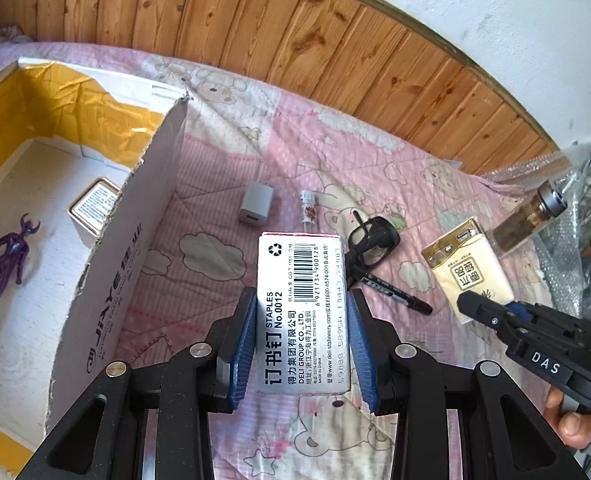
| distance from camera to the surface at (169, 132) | 18.5 centimetres. |
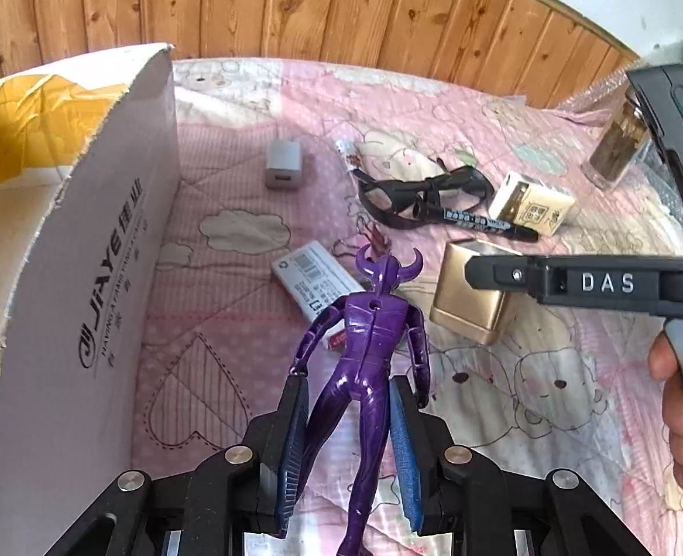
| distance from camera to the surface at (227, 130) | 33.0 centimetres. |
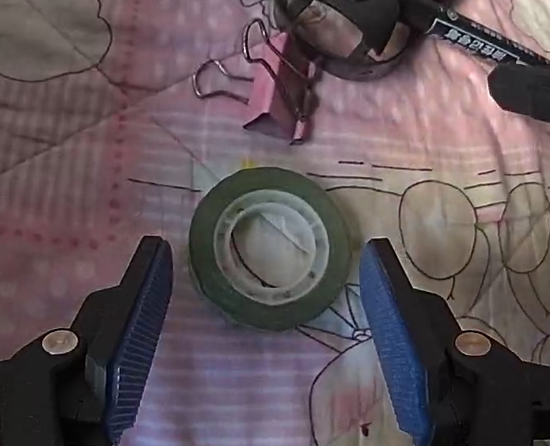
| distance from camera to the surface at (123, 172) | 14.2 centimetres. |
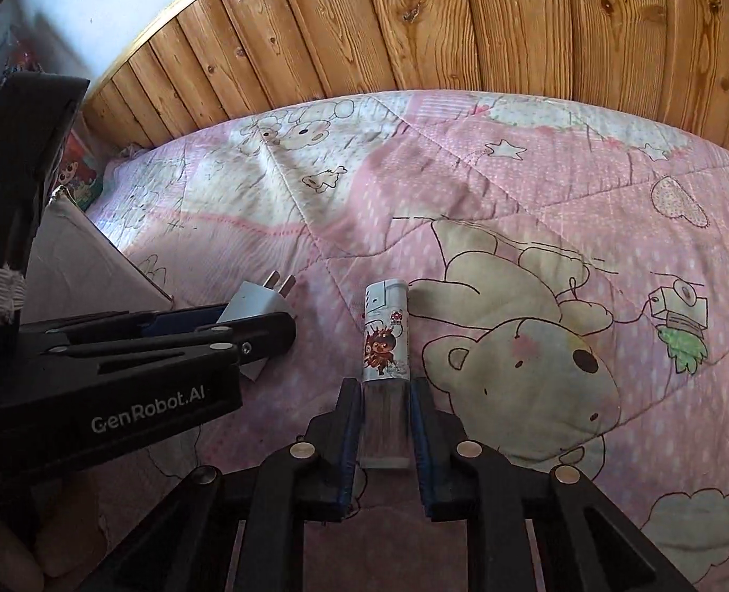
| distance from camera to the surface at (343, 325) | 15.0 centimetres. |
